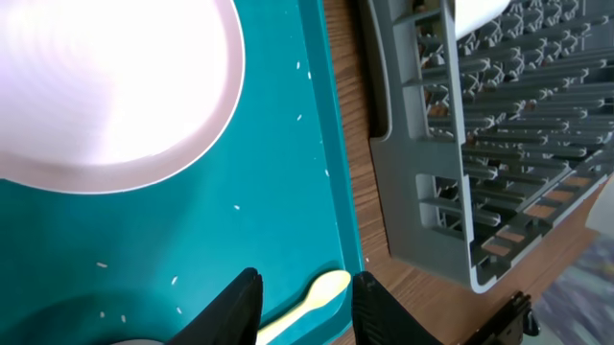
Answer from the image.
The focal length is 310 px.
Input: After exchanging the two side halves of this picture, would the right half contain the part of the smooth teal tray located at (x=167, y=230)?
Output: yes
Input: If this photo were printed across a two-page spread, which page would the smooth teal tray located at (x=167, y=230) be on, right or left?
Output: left
